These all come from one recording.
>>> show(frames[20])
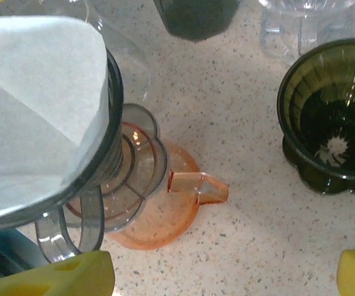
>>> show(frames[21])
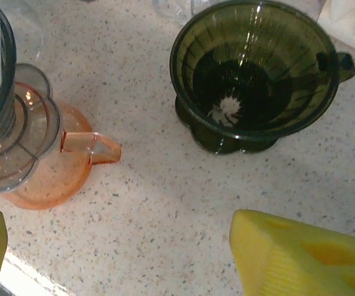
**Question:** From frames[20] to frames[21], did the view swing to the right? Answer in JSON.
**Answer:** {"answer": "yes"}

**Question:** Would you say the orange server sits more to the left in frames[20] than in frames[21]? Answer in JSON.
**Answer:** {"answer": "no"}

